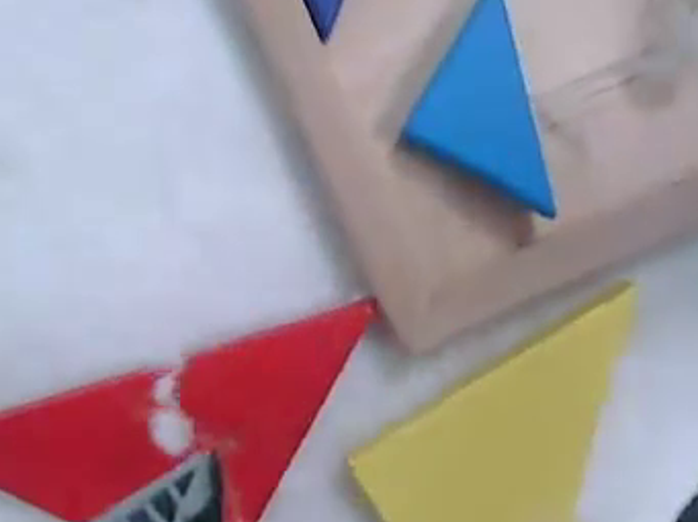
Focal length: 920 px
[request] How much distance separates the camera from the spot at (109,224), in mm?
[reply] Roughly 189 mm.
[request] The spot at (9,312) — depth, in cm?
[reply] 19 cm.
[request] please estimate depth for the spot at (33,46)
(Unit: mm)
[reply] The camera is 186 mm from the spot at (33,46).
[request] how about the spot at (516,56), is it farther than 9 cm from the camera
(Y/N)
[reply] Y
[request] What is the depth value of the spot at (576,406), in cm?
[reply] 19 cm or so.
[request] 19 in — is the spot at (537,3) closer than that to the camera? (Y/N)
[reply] Y
